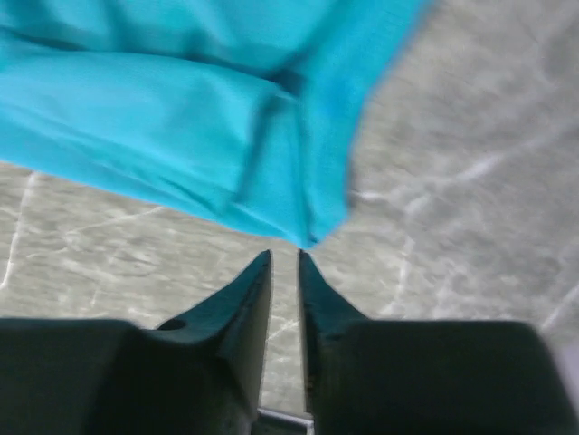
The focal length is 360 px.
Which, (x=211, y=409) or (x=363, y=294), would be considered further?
(x=363, y=294)

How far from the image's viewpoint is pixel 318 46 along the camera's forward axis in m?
0.174

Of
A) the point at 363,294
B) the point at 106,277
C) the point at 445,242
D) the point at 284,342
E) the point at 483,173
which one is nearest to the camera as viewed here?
the point at 483,173

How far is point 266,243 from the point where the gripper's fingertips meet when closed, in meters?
0.113

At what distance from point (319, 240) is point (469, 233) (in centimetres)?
10.0

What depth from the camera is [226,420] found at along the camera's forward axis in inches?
2.83

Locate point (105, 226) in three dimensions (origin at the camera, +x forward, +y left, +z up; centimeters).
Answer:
(26.9, 14.5, -0.8)

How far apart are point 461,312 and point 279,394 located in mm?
227

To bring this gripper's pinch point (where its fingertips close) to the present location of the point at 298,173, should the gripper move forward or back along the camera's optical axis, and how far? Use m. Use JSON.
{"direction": "forward", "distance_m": 0.066}

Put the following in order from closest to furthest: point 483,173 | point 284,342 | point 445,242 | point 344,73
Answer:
point 344,73
point 483,173
point 445,242
point 284,342

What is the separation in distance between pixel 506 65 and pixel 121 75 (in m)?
0.198

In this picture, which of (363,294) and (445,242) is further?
(363,294)

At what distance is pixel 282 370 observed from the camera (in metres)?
0.366

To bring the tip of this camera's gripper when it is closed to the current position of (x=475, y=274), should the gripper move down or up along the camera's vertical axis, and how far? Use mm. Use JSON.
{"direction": "down", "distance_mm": 24}

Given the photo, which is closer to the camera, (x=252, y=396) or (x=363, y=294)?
(x=252, y=396)

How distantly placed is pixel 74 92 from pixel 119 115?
2.6 centimetres

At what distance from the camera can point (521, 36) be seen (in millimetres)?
165

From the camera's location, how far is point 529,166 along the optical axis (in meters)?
0.203

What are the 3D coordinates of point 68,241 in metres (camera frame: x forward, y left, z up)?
(0.284, 0.184, -0.021)

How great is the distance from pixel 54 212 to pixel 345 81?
0.768 feet

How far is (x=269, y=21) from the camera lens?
0.169m

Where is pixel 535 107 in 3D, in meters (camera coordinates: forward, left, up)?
(0.184, -0.125, 0.056)

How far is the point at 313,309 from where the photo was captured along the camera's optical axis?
0.087 meters

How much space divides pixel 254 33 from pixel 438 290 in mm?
218

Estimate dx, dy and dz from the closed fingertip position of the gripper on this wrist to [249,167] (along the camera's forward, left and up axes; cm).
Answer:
(6.4, 2.3, 4.7)

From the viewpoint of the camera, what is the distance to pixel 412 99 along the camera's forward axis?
0.617 ft

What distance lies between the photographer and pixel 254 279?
0.110 meters
